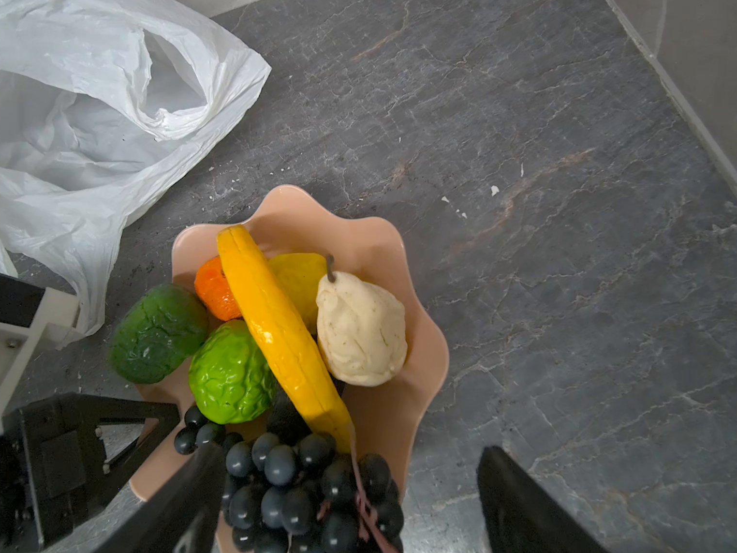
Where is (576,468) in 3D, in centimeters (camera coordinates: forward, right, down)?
(25.0, 15.4, 13.3)

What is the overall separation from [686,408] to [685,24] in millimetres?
373

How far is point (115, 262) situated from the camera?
0.37 metres

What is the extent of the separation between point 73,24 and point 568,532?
0.46 meters

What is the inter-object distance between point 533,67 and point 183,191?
0.42 m

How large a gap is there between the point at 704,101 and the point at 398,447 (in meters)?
0.46

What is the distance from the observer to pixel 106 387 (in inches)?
12.66

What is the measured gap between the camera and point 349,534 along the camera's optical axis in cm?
16.4

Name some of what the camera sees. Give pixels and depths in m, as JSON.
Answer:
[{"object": "pink plate", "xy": [361, 224], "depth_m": 0.265}, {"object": "dark marbled table", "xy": [561, 234], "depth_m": 0.305}]

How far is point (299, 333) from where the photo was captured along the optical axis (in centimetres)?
20.4

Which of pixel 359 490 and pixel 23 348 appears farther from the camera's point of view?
pixel 23 348

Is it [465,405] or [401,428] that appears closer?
[401,428]

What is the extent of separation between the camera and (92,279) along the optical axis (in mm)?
336

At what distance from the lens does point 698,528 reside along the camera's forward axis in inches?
9.16

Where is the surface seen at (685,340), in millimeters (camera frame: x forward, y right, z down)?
(267, 247, 47)

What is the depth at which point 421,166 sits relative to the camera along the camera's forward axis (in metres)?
0.35

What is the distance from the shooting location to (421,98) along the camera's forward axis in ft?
1.22
